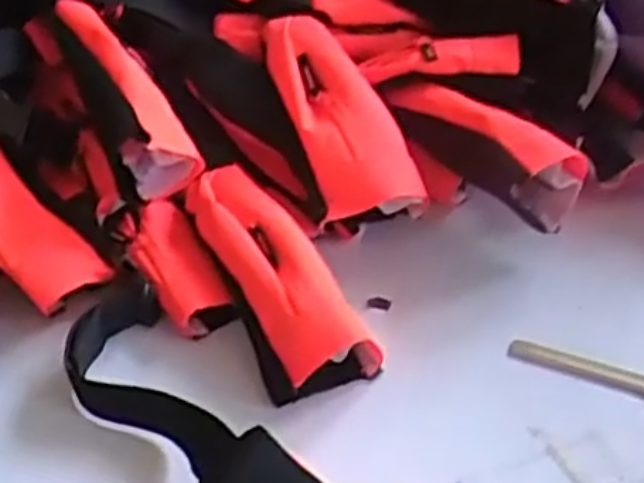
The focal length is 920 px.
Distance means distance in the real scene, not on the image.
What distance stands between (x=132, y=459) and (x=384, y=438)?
18.0cm

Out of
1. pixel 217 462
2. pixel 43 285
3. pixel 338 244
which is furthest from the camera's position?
pixel 338 244

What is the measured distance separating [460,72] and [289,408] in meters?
0.356

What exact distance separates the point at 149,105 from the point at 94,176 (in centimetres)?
9.4

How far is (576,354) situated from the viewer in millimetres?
714

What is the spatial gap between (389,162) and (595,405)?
0.817 feet

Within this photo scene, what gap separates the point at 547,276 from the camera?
782mm

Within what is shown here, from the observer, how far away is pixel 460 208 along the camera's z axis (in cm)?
83.6

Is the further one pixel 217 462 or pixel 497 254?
pixel 497 254

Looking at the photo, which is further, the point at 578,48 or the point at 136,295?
the point at 578,48

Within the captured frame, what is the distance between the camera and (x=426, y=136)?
812 millimetres

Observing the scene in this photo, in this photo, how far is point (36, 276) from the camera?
2.360 feet

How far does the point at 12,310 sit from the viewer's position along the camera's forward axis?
0.727 meters

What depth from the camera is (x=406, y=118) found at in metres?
0.823

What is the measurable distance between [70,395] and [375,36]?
0.448 m

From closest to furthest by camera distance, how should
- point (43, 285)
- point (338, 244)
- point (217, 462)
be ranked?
point (217, 462) < point (43, 285) < point (338, 244)

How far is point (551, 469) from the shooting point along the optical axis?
0.640 meters

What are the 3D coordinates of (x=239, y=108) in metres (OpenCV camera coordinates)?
(-0.072, -0.116, 0.797)

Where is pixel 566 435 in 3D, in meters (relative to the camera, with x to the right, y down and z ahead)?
(0.174, 0.138, 0.660)

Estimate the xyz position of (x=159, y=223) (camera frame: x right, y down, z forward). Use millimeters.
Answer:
(-137, -16, 767)

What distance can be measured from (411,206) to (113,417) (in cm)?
29.8

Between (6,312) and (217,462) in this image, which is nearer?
(217,462)

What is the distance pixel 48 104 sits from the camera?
2.793 ft
